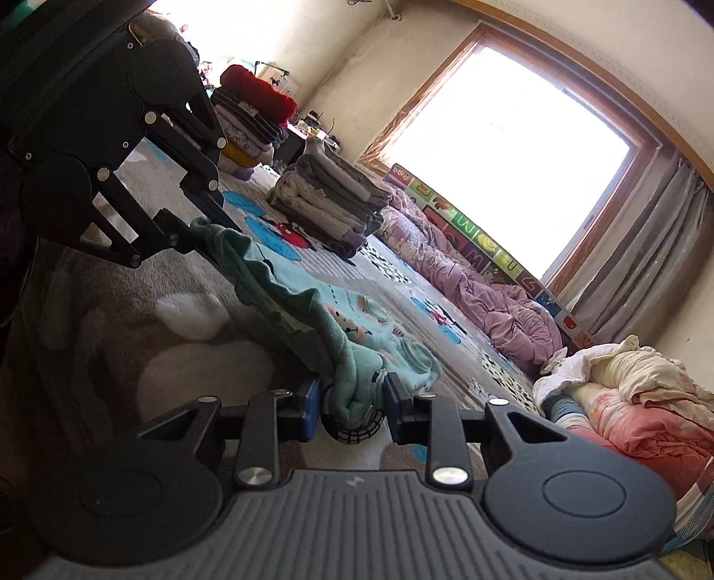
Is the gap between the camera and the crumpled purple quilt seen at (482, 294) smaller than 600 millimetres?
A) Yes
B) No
B) No
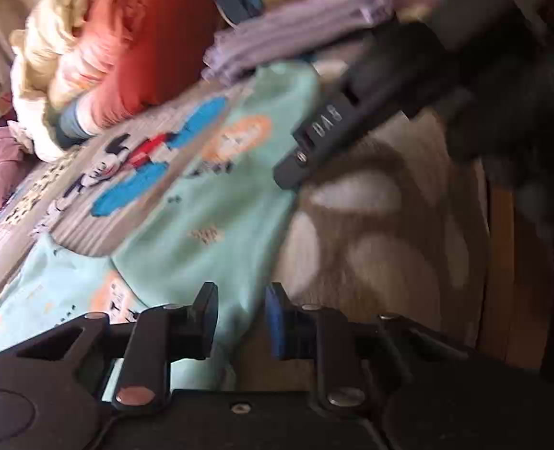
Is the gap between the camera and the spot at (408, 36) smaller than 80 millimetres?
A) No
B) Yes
A) No
